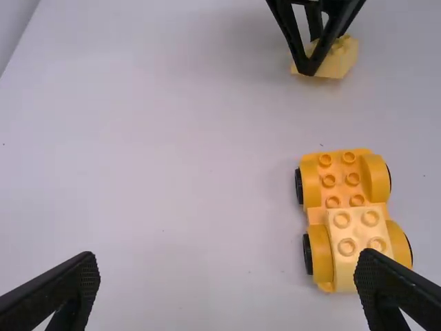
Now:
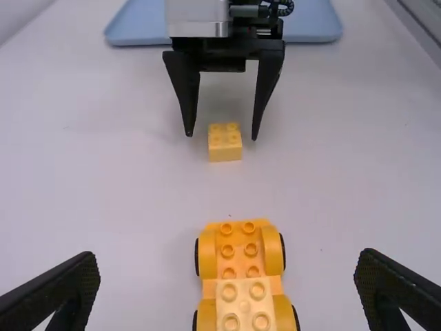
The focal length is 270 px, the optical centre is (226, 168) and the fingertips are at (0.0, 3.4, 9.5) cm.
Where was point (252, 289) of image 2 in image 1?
[365, 216]
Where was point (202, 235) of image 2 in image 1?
[303, 166]
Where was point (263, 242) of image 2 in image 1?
[368, 172]
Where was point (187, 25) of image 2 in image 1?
out of view
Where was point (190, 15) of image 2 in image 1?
out of view
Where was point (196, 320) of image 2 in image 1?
[308, 243]
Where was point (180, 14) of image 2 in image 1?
out of view
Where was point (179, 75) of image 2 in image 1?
out of view
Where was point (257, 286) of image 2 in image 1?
[369, 214]
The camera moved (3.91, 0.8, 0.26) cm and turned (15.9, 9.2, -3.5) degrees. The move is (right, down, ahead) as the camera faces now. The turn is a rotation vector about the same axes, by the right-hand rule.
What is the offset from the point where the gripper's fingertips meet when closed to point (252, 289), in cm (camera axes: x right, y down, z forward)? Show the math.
In image 1: (365, 216)
Lens distortion: small
Without the rotation = (365, 216) rotated by (-15.9, -9.2, 3.5) degrees = (318, 301)
Shift in x = 318 - 252 = 66 px
Pixels from centre = 318 - 226 = 92 px
Depth = (focal length * move right - pixels from centre * move ahead) / shift = (270 * 3.91 - 92 * 0.26) / 66 = (1055.7 - 23.92) / 66 = 1031.78 / 66 = 15.6 cm
Right of the camera = (x - centre x) * depth / focal length = (252 - 226) * 15.6 / 270 = 1.5 cm
Down from the camera = (y - centre y) * depth / focal length = (289 - 168) * 15.6 / 270 = 7.0 cm
Offset = (right, down, depth) - fingertips = (1.5, 7.0, 15.6) - (0.0, 3.4, 9.5) = (1.5, 3.6, 6.1) cm
Between the fingers? no
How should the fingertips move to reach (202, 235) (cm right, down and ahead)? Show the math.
In image 1: (303, 166)
Lens distortion: small
Without the rotation = (303, 166) rotated by (-15.9, -9.2, 3.5) degrees = (257, 245)
Shift in x = 257 - 202 = 55 px
Pixels from centre = 257 - 226 = 31 px
Depth = (focal length * move right - pixels from centre * move ahead) / shift = (270 * 3.91 - 31 * 0.26) / 55 = (1055.7 - 8.06) / 55 = 1047.64 / 55 = 19.0 cm
Right of the camera = (x - centre x) * depth / focal length = (202 - 226) * 19.0 / 270 = -1.7 cm
Down from the camera = (y - centre y) * depth / focal length = (235 - 168) * 19.0 / 270 = 4.7 cm
Offset = (right, down, depth) - fingertips = (-1.7, 4.7, 19.0) - (0.0, 3.4, 9.5) = (-1.7, 1.3, 9.5) cm
Between the fingers? no
